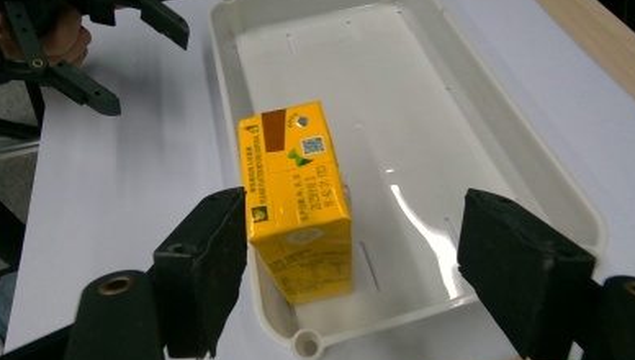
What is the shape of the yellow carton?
The yellow carton is a rectangular box.
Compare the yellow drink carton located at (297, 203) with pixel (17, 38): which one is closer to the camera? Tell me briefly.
That would be the yellow drink carton located at (297, 203).
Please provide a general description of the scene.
A yellow carton with printed text and a square code stands at one end of a shallow white tray, which rests on a pale surface. The dark jaws of a gripper extend into view from both lower sides of the image. Another dark mechanical device, with a hand beside it, is visible in the upper left corner.
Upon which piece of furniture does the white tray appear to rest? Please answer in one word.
Table
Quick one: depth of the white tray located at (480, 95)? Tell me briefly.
Depth: 28.5 cm.
